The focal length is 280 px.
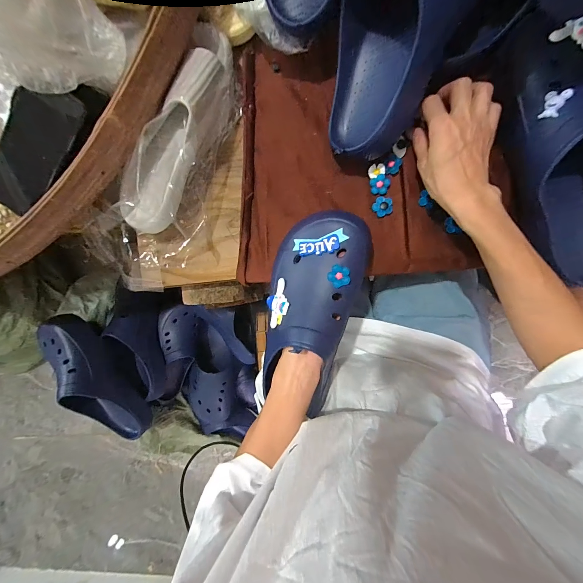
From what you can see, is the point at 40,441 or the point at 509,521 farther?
the point at 40,441

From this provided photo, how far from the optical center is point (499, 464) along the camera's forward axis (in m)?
0.255

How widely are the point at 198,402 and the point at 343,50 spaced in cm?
78.0

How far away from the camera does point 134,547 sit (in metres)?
1.376

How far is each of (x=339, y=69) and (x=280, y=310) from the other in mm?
289

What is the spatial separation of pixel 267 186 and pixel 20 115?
1.044ft

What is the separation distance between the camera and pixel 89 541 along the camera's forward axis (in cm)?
140.8

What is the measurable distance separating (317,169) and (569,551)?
41.7cm

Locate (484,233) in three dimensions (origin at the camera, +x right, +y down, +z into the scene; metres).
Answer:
(0.207, -0.062, 0.300)

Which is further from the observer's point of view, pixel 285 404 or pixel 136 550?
pixel 136 550

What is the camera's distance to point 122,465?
4.172ft

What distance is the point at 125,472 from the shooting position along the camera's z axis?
4.187 ft

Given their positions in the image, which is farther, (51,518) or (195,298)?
(51,518)

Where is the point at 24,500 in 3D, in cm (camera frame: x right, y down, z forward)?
(-137.0, 107.0, 143.9)

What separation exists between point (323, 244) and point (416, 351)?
0.265 m

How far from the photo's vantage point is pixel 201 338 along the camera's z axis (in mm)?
727

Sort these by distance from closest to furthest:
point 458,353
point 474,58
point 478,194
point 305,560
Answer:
point 305,560
point 478,194
point 474,58
point 458,353

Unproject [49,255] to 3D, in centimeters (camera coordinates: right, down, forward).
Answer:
(-90.1, -13.5, 104.5)

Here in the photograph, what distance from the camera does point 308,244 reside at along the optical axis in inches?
12.40

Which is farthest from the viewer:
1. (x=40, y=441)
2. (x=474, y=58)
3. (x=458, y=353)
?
(x=40, y=441)

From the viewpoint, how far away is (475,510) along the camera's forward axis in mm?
208

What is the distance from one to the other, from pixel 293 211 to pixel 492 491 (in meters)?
0.356

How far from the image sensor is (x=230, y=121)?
1.284ft
